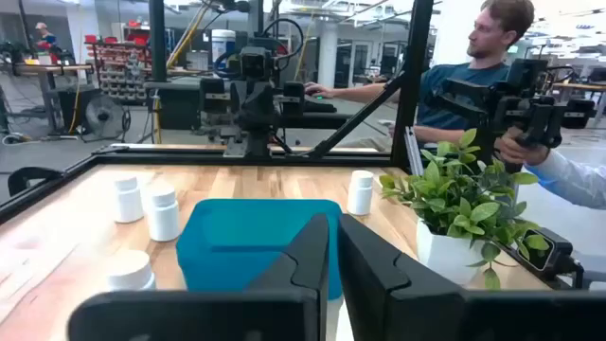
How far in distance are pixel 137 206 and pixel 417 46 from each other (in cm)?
62.2

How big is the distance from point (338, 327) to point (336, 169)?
1.225 ft

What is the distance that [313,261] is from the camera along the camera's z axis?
6.9 cm

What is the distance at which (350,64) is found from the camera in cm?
296.2

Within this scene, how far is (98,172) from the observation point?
1.724ft

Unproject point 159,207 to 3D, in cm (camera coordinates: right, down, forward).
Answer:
(-17.4, 4.1, 36.4)

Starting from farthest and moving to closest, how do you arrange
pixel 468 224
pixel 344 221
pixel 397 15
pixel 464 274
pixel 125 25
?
1. pixel 125 25
2. pixel 397 15
3. pixel 464 274
4. pixel 468 224
5. pixel 344 221

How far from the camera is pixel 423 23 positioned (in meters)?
0.643

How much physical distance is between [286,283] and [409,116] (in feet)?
2.389

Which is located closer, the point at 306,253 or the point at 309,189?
the point at 306,253

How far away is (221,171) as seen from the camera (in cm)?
56.0

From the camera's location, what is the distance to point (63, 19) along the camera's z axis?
3134 millimetres

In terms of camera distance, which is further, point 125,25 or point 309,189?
point 125,25

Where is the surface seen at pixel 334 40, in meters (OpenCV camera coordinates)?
(0.277, -1.270, 2.908)

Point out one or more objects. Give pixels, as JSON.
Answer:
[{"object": "person", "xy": [472, 65]}, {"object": "basket", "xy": [251, 241]}]

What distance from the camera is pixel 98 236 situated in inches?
14.59

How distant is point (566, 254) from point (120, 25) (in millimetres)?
3976

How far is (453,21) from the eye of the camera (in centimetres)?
215.5
